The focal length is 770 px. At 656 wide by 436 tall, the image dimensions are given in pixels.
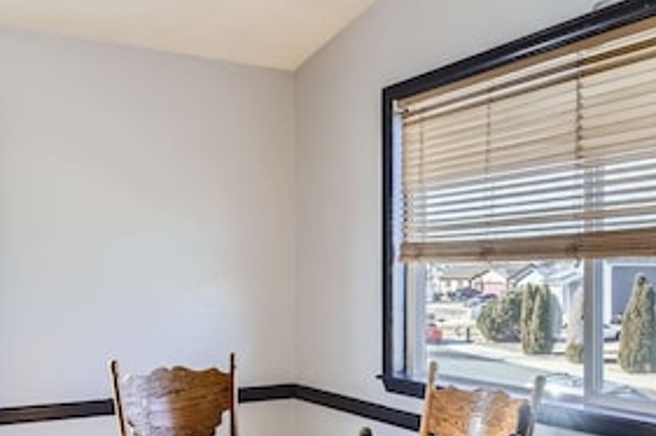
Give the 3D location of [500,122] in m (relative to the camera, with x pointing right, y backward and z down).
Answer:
(0.59, -2.72, -0.32)

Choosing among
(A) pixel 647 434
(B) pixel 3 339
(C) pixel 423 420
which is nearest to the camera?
(A) pixel 647 434

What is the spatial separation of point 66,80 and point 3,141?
38 centimetres

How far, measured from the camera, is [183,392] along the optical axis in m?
2.73

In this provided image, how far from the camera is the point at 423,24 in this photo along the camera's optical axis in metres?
3.07

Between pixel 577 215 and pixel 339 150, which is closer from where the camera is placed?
pixel 577 215

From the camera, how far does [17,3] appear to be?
3.02 metres

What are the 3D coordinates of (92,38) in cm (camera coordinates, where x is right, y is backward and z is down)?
(-102, -334, -76)

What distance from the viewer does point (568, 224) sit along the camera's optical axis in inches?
96.6

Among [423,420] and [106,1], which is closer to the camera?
[423,420]

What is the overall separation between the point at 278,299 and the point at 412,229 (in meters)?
0.95

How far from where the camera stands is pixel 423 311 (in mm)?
3140

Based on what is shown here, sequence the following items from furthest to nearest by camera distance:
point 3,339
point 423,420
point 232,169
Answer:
point 232,169 > point 3,339 > point 423,420

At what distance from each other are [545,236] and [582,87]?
468 millimetres

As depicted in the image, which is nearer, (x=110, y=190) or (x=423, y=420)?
(x=423, y=420)

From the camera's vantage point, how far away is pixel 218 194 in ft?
11.9

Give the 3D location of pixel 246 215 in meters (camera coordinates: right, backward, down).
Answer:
(-0.40, -3.71, 0.00)

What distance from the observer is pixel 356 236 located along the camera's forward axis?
339 centimetres

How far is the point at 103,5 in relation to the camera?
123 inches

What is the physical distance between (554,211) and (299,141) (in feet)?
5.33

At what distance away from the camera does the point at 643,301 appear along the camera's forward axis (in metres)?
2.31

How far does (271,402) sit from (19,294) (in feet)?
4.27

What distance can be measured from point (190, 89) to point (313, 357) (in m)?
1.38
